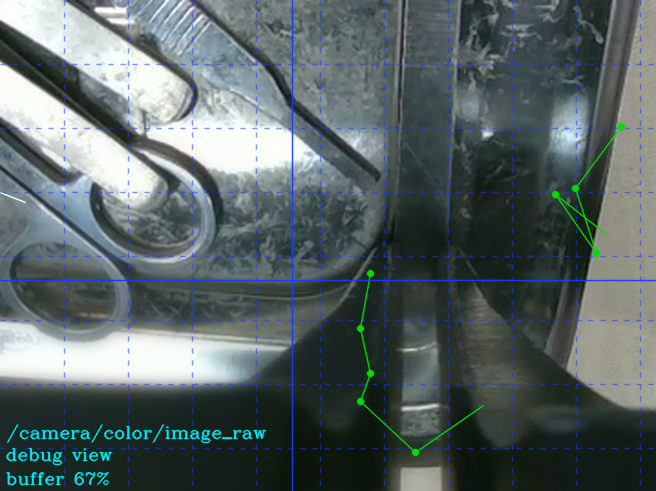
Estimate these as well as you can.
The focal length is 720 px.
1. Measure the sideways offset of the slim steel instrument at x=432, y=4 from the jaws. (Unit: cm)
Right 0.2 cm
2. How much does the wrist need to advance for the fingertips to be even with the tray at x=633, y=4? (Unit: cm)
Approximately 2.3 cm
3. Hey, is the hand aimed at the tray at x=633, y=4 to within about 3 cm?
Nope
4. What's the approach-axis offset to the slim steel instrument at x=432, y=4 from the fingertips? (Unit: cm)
Approximately 2.3 cm
